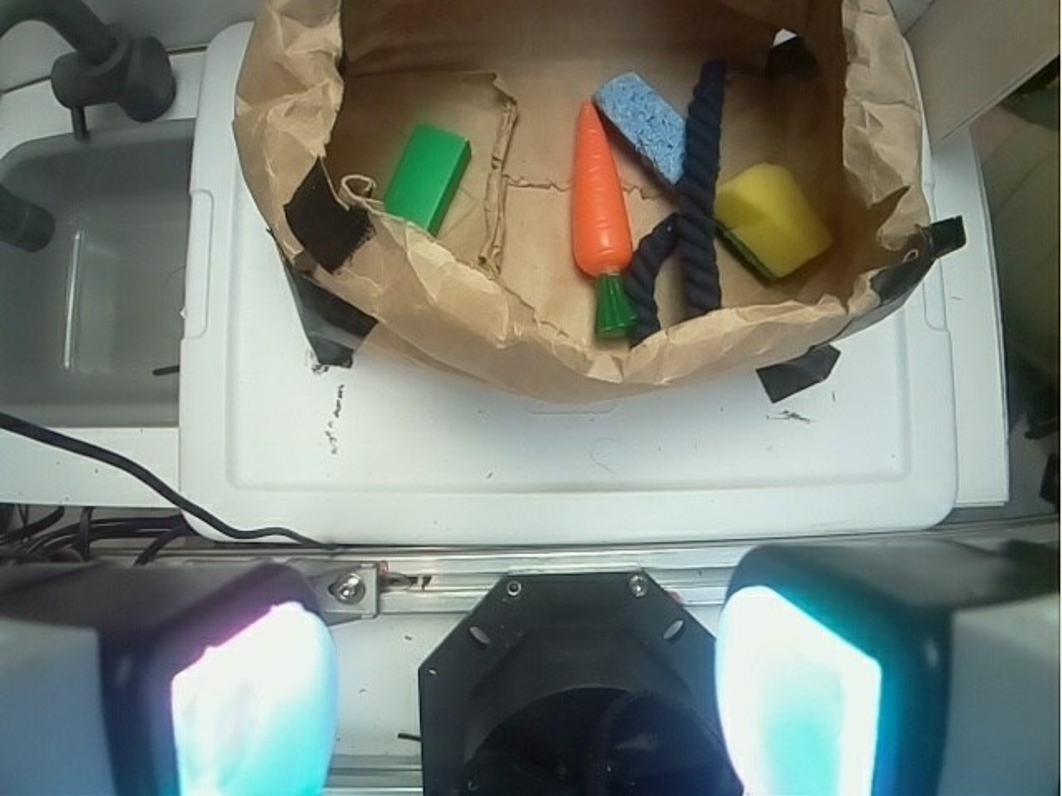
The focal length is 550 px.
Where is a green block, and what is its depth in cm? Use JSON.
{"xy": [428, 174], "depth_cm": 28.0}
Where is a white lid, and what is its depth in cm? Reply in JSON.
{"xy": [581, 450], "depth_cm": 28.5}
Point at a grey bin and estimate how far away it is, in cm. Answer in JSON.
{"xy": [83, 282], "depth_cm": 35.1}
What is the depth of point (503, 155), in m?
0.291
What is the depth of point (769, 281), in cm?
28.3
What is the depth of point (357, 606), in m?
0.272
